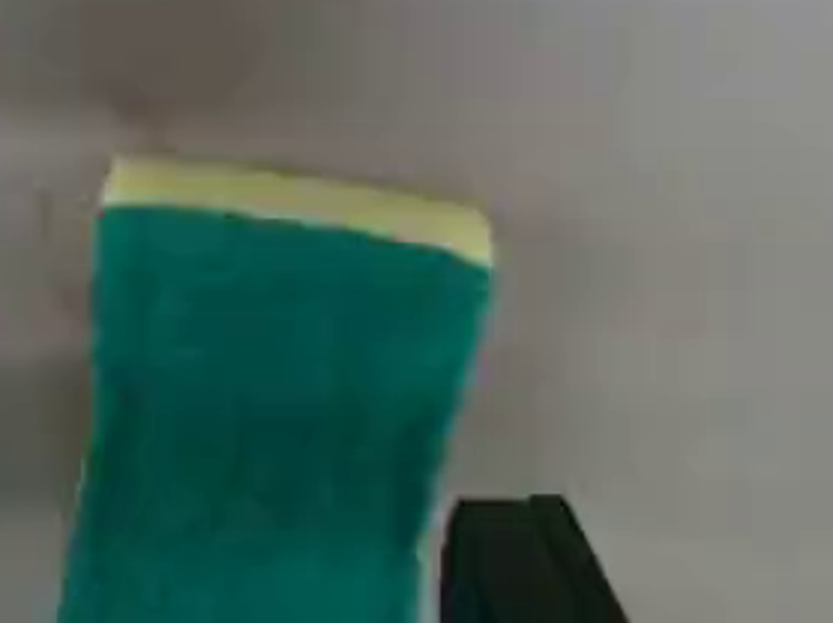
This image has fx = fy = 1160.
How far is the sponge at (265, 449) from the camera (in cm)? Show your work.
True size ≈ 5.9 cm
Edges: (93, 427), (435, 472)
Apparent size = √((435 − 93)² + (472 − 427)²) = 345 px
Distance from the camera = focal length × true size ÷ apparent size = 1160 × 5.9 ÷ 345 = 19.8 cm
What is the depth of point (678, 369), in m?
0.230
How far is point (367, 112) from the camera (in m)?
0.214
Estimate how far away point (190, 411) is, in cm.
19.5
